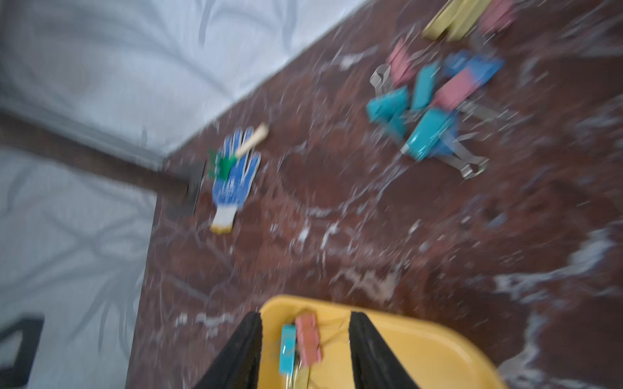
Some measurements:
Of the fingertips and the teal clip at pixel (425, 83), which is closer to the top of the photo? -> The teal clip at pixel (425, 83).
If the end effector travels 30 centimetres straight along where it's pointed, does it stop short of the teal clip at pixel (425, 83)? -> No.
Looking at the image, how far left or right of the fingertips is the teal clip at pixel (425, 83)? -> 14.6 centimetres to the right.
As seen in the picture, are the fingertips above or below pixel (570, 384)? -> Above.
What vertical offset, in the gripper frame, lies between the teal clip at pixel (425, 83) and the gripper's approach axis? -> 8.3 centimetres up.
